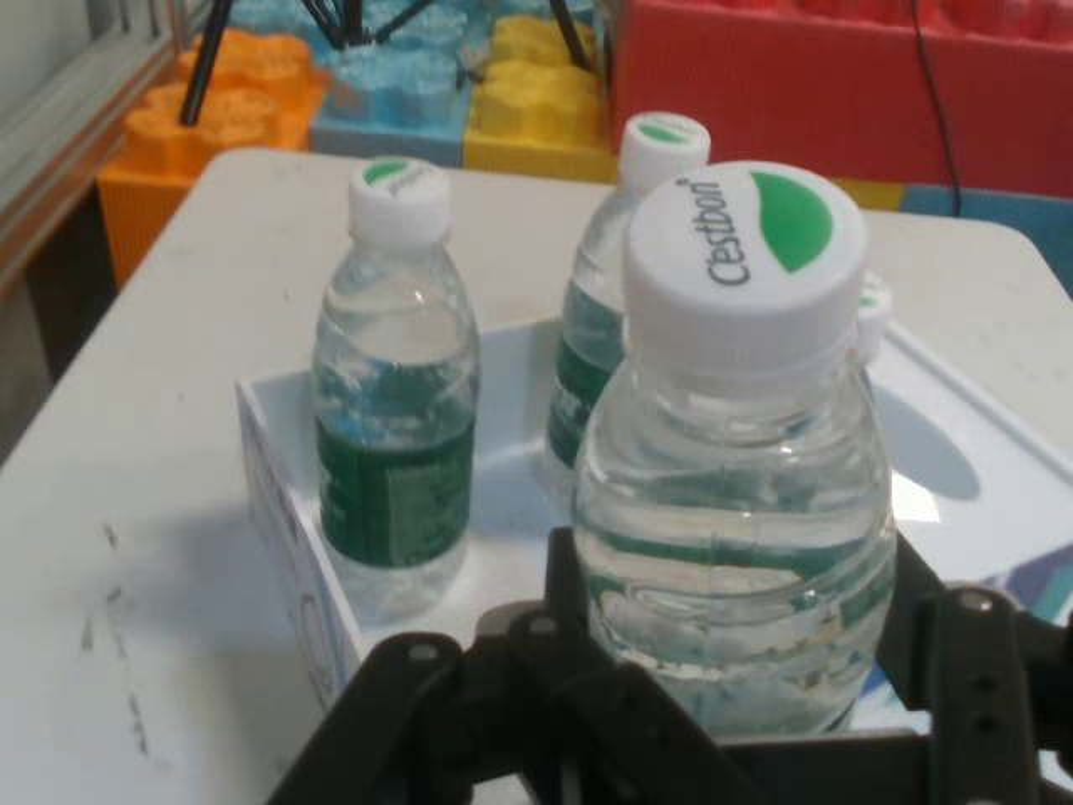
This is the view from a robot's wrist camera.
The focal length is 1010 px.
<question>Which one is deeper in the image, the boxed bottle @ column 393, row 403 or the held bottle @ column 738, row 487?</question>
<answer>the boxed bottle</answer>
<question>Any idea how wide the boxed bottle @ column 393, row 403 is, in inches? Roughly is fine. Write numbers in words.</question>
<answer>two inches</answer>
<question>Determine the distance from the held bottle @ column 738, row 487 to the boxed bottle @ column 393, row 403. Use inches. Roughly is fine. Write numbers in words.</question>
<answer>nine inches</answer>
